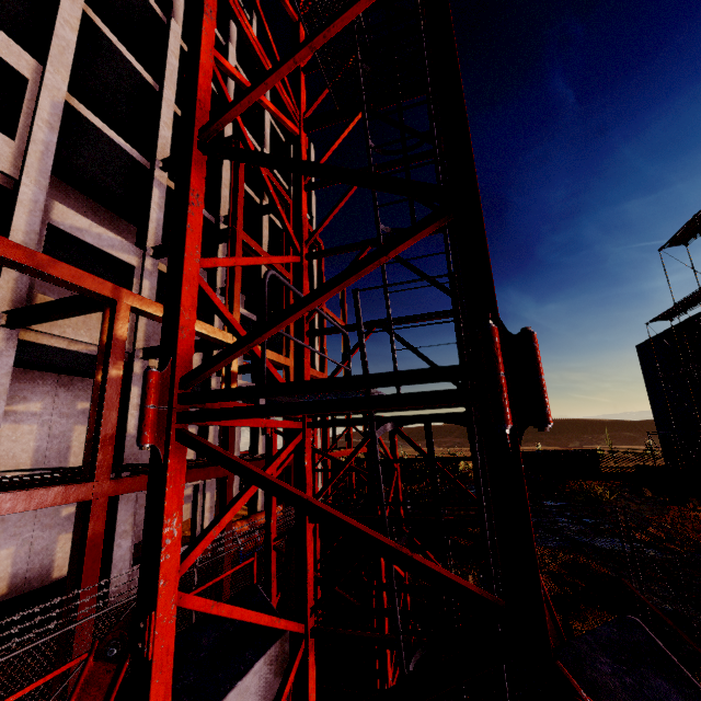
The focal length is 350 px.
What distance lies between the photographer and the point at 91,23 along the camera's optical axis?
1270 centimetres

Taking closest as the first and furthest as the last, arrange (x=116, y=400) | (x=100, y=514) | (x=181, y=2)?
1. (x=100, y=514)
2. (x=116, y=400)
3. (x=181, y=2)

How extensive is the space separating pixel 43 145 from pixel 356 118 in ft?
33.7

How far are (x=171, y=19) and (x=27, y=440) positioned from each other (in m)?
19.1

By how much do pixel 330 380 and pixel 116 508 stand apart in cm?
1229

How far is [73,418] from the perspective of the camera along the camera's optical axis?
14008mm

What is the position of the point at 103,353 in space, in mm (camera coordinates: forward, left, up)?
(7477, 5269, -58)

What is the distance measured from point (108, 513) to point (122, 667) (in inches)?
447

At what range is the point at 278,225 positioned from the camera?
25.0m

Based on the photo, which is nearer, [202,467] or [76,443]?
[202,467]

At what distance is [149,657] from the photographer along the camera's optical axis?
2223 mm

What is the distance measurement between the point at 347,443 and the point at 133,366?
13.2 meters

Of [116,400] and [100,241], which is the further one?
[100,241]

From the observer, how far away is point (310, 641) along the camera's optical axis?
165 inches

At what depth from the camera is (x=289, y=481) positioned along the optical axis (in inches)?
550

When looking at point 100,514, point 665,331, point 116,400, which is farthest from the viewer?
point 665,331

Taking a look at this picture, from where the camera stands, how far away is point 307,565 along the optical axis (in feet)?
14.2

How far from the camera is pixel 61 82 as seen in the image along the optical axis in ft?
35.8

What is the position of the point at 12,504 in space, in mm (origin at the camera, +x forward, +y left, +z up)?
(5422, 5227, -2381)

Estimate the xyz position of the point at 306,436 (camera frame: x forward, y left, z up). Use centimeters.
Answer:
(473, 60, -116)

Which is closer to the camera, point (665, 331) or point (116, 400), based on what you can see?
point (116, 400)

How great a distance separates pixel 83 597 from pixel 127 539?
18.9 feet

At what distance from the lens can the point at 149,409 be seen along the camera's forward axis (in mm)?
2479
